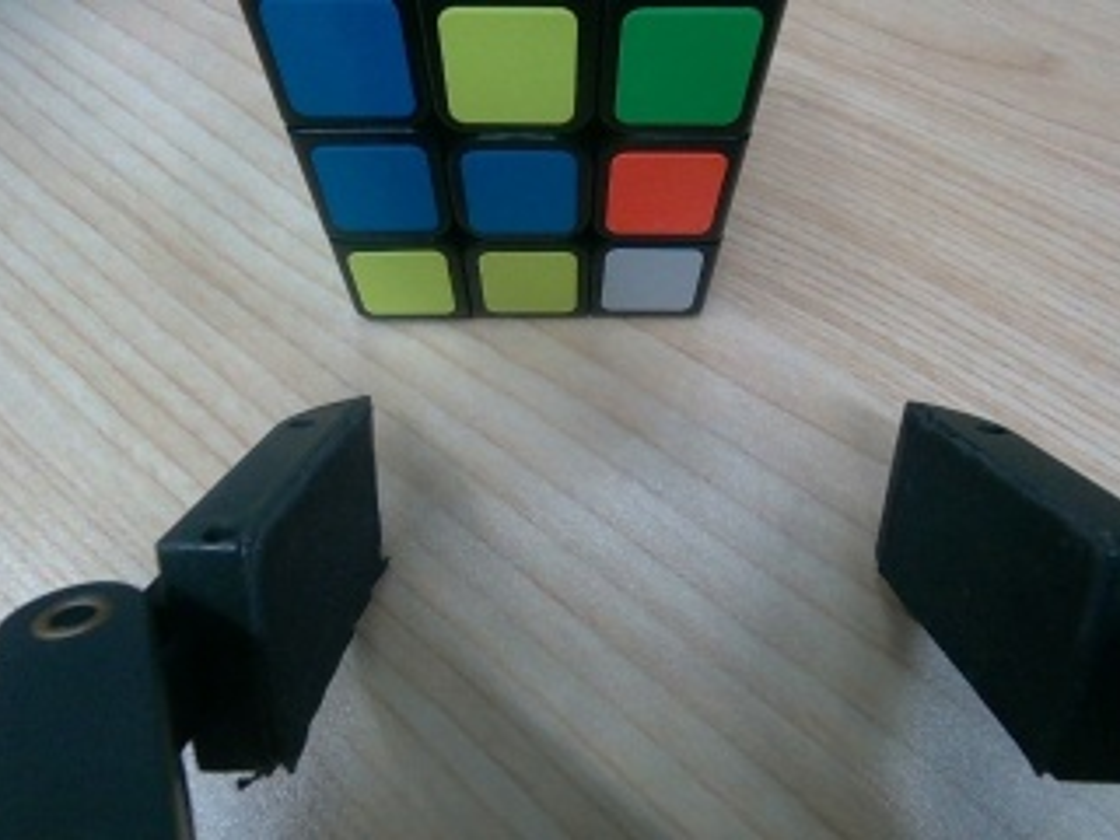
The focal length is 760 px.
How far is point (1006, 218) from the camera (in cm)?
13.3
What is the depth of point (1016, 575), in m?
0.067
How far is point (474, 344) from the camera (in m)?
0.120
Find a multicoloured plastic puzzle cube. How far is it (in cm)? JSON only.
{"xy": [516, 131], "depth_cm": 8.9}
